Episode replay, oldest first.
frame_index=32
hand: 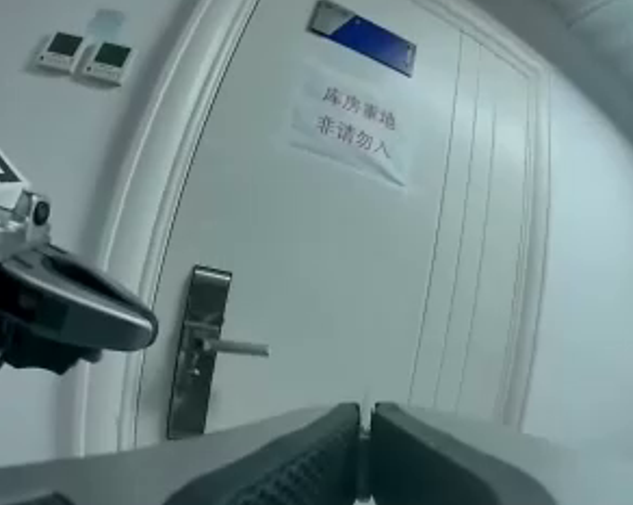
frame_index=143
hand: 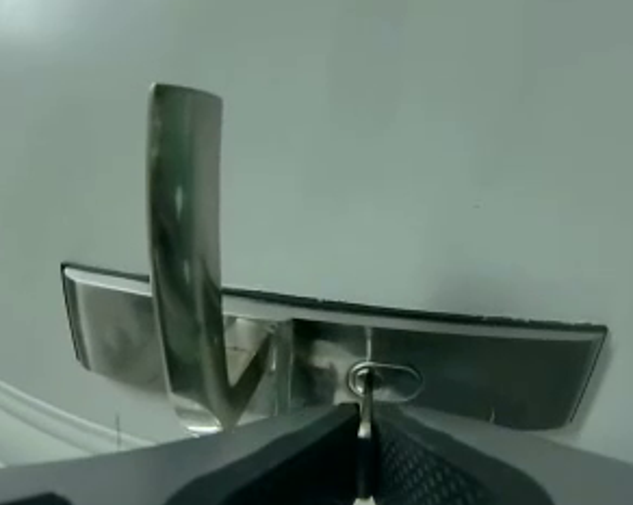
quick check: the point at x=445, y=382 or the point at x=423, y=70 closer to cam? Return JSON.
{"value": "point at x=423, y=70"}
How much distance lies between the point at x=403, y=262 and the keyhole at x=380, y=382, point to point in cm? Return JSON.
{"value_cm": 6.5}
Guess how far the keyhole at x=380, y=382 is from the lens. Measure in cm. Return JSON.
{"value_cm": 16.4}
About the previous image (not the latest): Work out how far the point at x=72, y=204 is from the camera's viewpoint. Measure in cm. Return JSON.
{"value_cm": 55.4}
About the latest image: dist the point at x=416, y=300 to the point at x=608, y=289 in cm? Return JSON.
{"value_cm": 11.2}
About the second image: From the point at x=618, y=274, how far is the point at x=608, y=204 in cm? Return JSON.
{"value_cm": 4.2}
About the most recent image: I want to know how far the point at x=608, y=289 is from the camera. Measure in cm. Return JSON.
{"value_cm": 13.8}
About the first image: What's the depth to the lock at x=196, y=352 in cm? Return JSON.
{"value_cm": 59.6}
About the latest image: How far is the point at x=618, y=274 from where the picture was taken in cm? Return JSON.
{"value_cm": 13.5}
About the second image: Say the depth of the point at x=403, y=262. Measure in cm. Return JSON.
{"value_cm": 15.6}
